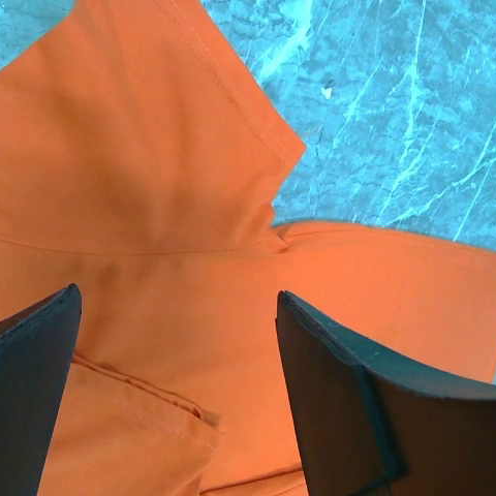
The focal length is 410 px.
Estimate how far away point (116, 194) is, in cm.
22.6
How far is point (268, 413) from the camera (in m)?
0.316
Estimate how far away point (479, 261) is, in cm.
40.8
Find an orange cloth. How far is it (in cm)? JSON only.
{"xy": [117, 165], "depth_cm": 22.3}
